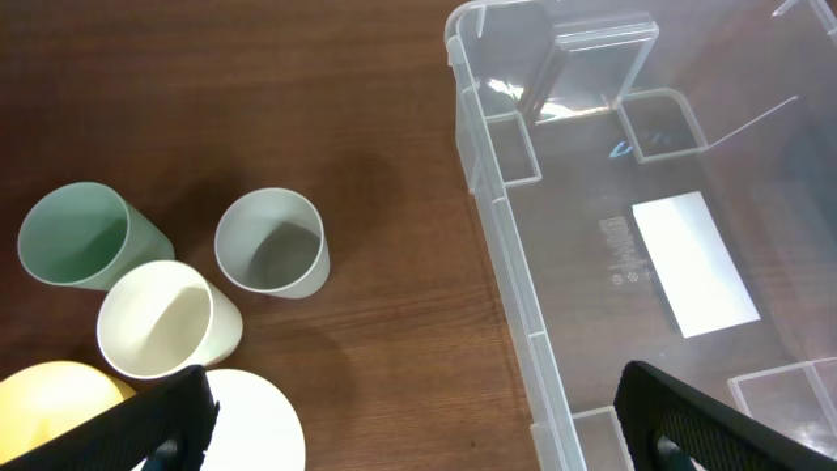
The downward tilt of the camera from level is 71°.
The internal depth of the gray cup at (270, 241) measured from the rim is 8.2 centimetres.
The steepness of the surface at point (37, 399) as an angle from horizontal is 67°.
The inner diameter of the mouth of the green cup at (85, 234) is 7.4 centimetres.
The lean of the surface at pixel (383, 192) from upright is 90°.
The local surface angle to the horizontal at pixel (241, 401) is 48°.
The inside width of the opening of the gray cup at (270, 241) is 7.2 centimetres.
